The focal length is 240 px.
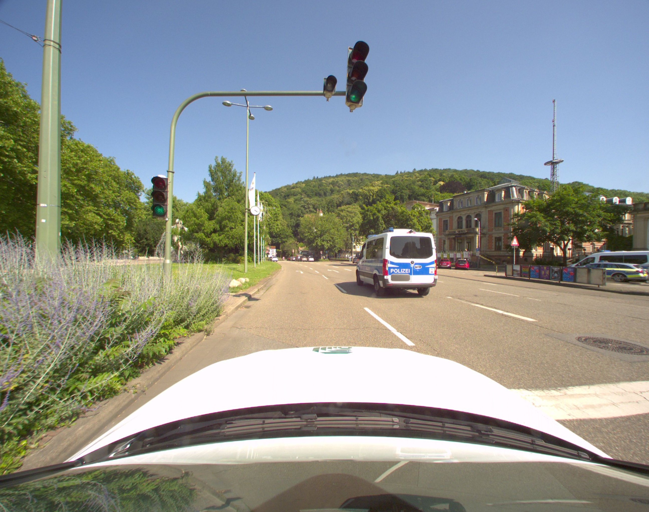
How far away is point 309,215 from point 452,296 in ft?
222

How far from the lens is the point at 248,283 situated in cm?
1157

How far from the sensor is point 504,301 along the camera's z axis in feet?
26.5

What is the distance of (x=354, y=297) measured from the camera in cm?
858

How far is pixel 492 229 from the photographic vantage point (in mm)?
42031

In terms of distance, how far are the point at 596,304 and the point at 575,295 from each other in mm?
2860

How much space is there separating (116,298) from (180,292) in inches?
69.3

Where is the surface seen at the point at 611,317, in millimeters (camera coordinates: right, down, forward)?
(7137, 1576, 6131)

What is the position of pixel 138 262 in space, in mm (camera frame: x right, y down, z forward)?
(-4477, 189, 5713)

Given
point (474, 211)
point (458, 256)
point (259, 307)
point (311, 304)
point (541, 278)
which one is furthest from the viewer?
point (474, 211)

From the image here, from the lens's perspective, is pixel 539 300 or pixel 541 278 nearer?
pixel 539 300

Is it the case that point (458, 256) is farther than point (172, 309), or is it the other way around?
point (458, 256)

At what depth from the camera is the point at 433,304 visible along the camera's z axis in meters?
7.27

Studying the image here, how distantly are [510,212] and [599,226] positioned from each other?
13540 mm

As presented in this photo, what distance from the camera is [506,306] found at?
23.8 ft

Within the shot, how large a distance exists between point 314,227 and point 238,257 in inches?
1487

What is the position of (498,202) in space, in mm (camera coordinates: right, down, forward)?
(28492, -8734, 40867)

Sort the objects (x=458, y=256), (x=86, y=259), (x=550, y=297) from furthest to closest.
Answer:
(x=458, y=256), (x=550, y=297), (x=86, y=259)

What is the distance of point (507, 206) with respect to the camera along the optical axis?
39879 millimetres

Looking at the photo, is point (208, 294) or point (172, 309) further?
point (208, 294)

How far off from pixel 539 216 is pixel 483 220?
13574 millimetres

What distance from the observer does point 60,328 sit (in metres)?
2.33

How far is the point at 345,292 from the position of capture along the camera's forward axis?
32.5 feet
